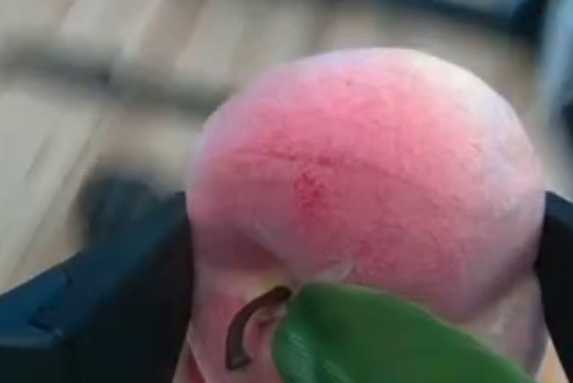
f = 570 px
In the end effector's frame, what is the left/right and up/down move toward the pink fruit seen at (x=364, y=184)?
Answer: left by 3 mm; up by 17 mm
